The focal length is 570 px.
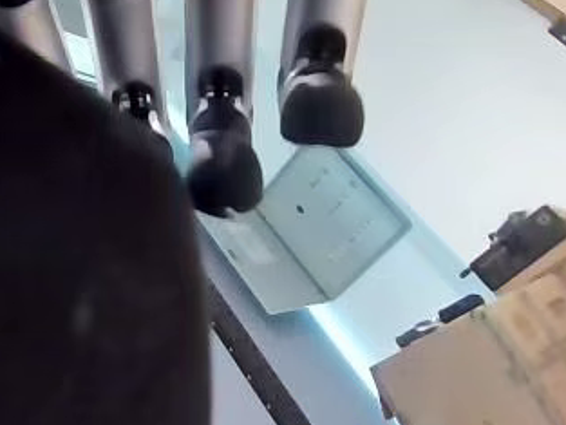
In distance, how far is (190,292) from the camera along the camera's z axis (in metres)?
0.070

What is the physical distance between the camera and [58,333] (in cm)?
5.7

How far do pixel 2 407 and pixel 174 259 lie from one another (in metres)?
0.027

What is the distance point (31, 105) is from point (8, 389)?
0.103 ft

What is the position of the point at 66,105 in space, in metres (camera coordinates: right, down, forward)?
(-0.025, -0.013, 0.065)

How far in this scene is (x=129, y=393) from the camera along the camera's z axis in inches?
2.37

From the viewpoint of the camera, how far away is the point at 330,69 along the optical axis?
0.130 m

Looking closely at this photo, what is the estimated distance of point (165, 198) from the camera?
71mm

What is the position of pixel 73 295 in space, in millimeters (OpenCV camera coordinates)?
(-23, 9, 60)

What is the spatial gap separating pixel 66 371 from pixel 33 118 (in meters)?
0.028

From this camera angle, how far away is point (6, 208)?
0.184 ft

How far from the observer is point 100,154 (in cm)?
6.6

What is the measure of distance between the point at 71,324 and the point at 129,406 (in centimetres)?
1.1

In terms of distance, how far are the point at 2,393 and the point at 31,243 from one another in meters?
0.016

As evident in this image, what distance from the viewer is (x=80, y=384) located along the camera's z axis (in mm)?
57

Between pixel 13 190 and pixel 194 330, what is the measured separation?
0.089 feet

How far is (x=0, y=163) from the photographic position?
0.187ft

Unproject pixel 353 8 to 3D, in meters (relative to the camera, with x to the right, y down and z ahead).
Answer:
(0.012, -0.039, 0.124)
